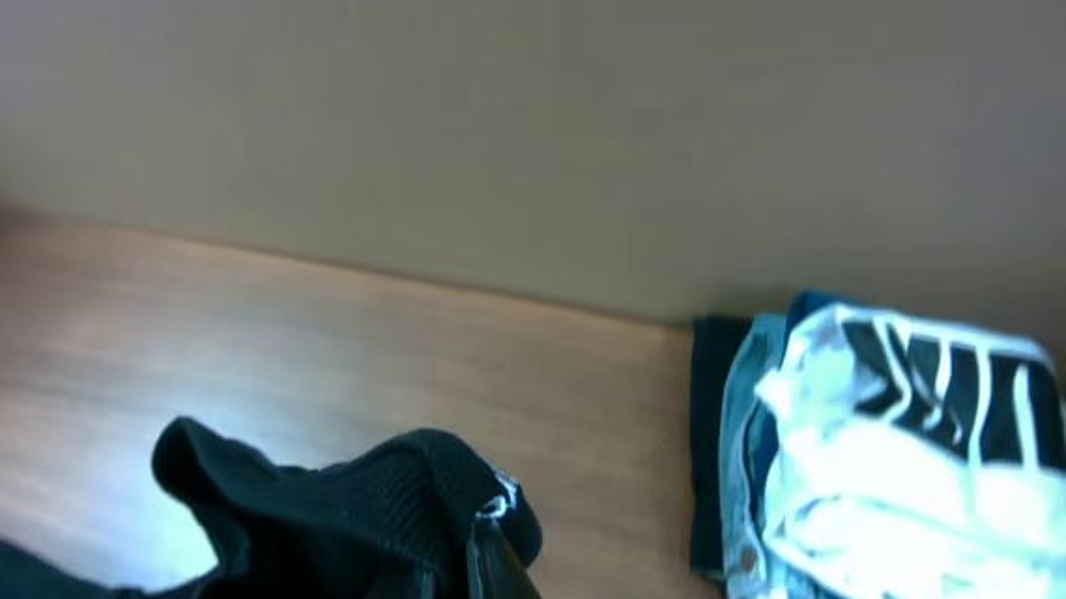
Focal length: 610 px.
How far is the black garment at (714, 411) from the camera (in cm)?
57.0
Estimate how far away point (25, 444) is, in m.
0.647
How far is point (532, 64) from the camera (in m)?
0.439
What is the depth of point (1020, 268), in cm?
45.0
